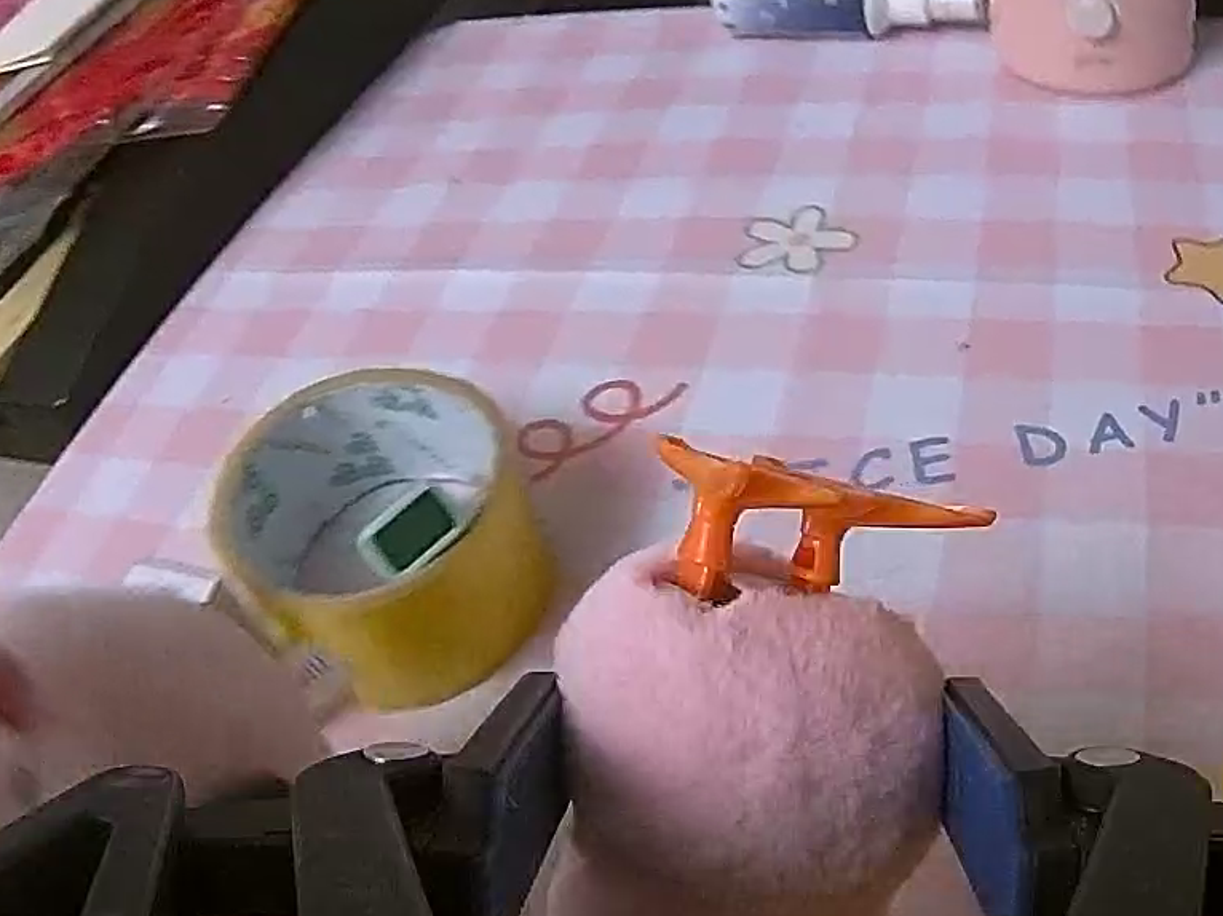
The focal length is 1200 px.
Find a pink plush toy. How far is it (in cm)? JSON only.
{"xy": [755, 760], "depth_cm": 11.9}
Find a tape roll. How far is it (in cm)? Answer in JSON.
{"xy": [401, 567], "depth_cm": 27.1}
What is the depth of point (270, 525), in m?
0.314
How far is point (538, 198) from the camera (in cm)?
44.9
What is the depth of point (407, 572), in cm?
26.6
